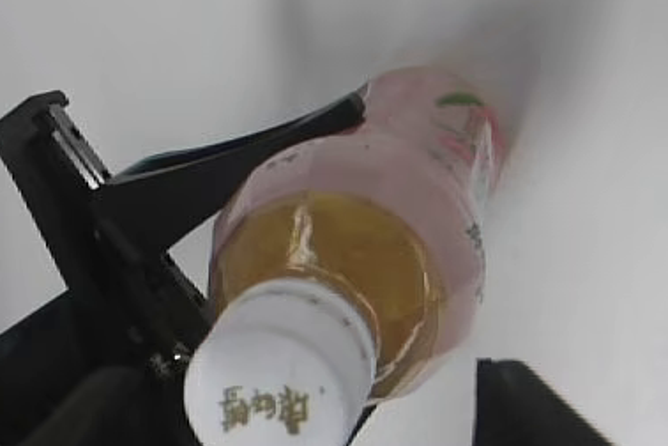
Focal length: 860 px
Forward distance along the gripper's pointing direction, fingertips to the white cap at column 281, row 374? Answer in centimetres. Roughly is fine. Don't use digits.
Answer: Two centimetres.
What about the bottle at column 347, row 271, within 10 centimetres of the jaw tips? Reply YES or NO.
Answer: YES.
